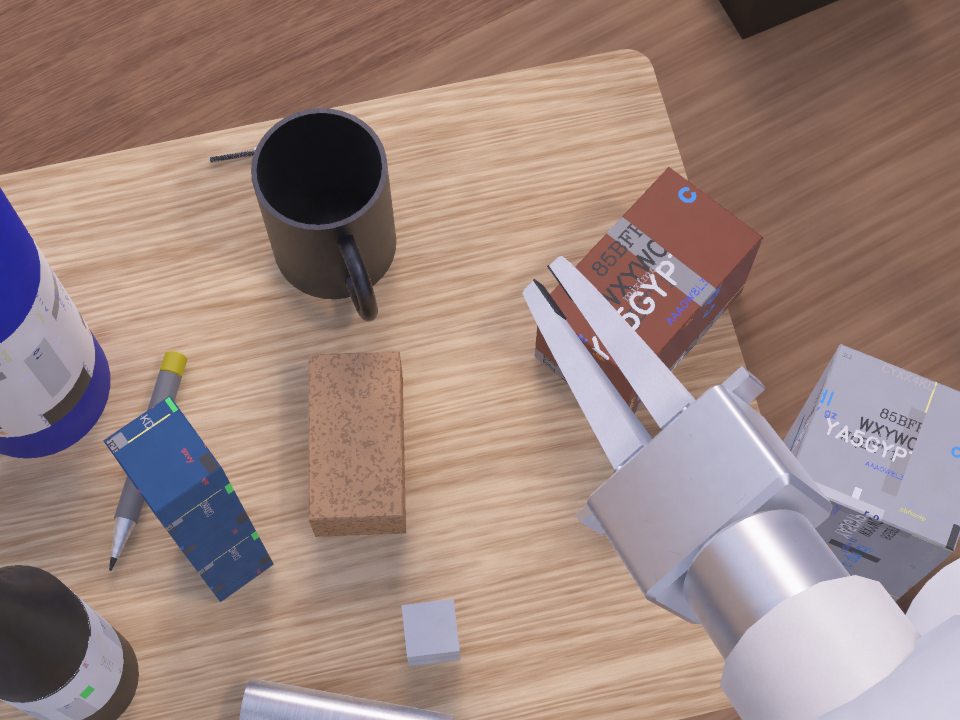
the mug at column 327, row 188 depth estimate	954 mm
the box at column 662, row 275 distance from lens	853 mm
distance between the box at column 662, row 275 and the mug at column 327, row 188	224 mm
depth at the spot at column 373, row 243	889 mm
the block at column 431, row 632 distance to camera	835 mm
